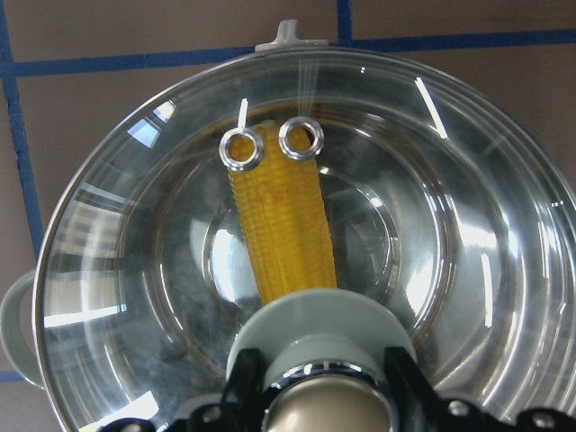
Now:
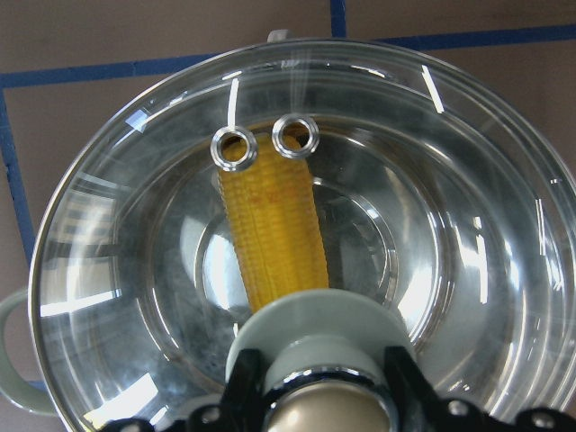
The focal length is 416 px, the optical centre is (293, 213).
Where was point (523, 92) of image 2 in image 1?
[520, 93]
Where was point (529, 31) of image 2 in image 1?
[527, 34]
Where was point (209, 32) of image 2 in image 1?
[219, 28]
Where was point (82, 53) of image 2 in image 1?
[95, 45]
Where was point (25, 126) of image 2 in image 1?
[37, 115]
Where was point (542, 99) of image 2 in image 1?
[537, 100]
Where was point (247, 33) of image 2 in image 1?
[256, 30]
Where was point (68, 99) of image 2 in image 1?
[80, 90]
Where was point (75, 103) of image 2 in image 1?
[86, 93]
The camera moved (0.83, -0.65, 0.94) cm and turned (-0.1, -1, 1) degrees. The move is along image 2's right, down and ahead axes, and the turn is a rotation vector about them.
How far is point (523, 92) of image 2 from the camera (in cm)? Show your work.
Same point in image 1: (520, 93)
Lens distortion: small
Corrected for the turn = (520, 93) rotated by (0.1, 1, -1) degrees = (527, 87)
Shift in y = 87 - 92 = -5 px, too small to triangulate
Depth by eye ≈ 29.5 cm
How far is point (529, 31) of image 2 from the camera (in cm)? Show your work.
Same point in image 1: (527, 34)
Lens distortion: small
Corrected for the turn = (527, 34) rotated by (0.1, 1, -1) degrees = (534, 27)
Shift in x = 534 - 529 = 5 px, too small to triangulate
Depth by eye ≈ 28.6 cm
